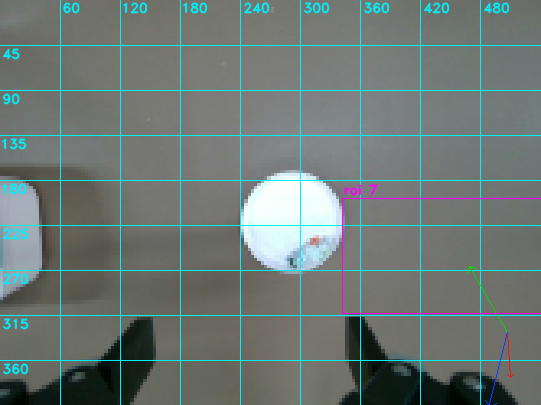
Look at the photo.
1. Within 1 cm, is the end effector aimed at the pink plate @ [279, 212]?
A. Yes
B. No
B
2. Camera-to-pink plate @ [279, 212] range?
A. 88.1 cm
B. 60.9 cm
B
